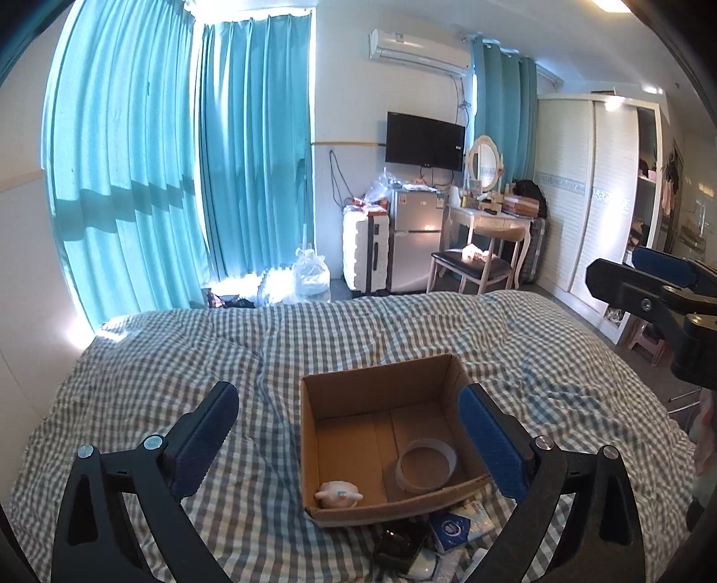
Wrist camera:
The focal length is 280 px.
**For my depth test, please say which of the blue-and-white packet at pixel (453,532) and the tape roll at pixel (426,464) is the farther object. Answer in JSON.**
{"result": "tape roll"}

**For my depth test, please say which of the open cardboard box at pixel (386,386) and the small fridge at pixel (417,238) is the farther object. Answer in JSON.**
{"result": "small fridge"}

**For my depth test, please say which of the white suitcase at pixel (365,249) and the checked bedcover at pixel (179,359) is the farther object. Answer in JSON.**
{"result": "white suitcase"}

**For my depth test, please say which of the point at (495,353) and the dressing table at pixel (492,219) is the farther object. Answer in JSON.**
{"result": "dressing table at pixel (492,219)"}

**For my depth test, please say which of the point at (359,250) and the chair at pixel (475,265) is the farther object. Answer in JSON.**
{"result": "point at (359,250)"}

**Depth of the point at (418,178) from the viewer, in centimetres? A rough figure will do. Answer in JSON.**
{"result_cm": 210}

